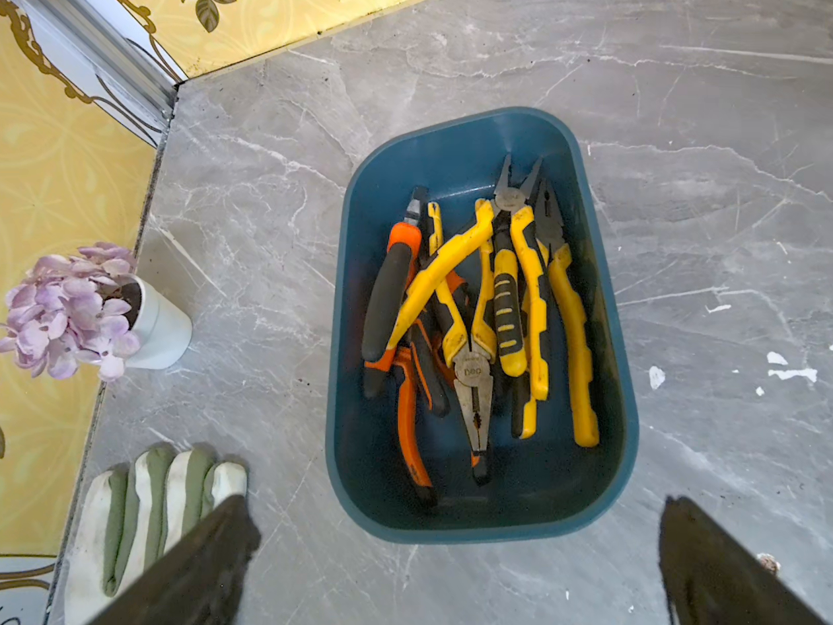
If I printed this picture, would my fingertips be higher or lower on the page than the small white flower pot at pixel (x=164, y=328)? The fingertips are lower in the picture.
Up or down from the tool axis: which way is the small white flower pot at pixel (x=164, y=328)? In the gripper's own frame, the vertical direction toward the small white flower pot at pixel (x=164, y=328) is down.
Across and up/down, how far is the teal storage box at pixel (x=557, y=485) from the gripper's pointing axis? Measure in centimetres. To line the gripper up with the teal storage box at pixel (x=557, y=485) in its own frame, it should move 6.4 centimetres right and 13.5 centimetres down.
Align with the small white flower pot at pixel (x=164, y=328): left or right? With the gripper as reference, the small white flower pot at pixel (x=164, y=328) sits to the left.
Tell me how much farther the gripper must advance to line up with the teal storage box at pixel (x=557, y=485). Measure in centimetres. Ignoring sideways offset, the teal storage box at pixel (x=557, y=485) is ahead of the fingertips along the gripper's axis by 11.7 centimetres.
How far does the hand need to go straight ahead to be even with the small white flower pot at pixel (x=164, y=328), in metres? The axial distance from the jaws to the small white flower pot at pixel (x=164, y=328) is 0.241 metres.
